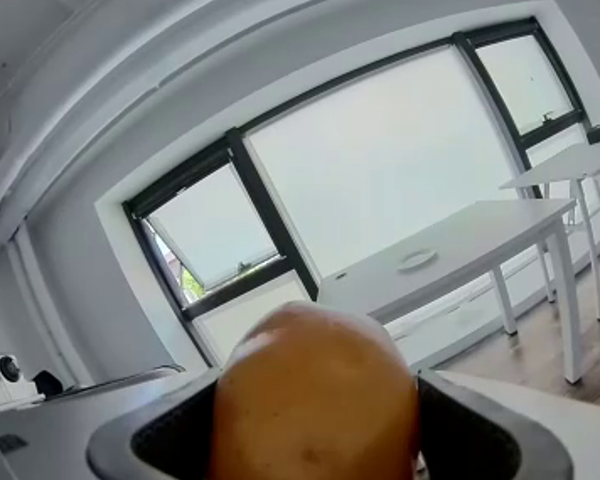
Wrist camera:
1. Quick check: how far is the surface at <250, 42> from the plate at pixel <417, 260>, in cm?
131.9 cm
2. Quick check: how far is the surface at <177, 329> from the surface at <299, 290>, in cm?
85.2 cm
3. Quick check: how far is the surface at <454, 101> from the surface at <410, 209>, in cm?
79.6 cm
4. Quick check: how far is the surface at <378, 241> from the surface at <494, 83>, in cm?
133.3 cm
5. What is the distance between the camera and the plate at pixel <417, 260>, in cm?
80.7 cm
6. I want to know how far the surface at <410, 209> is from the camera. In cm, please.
150.6 cm
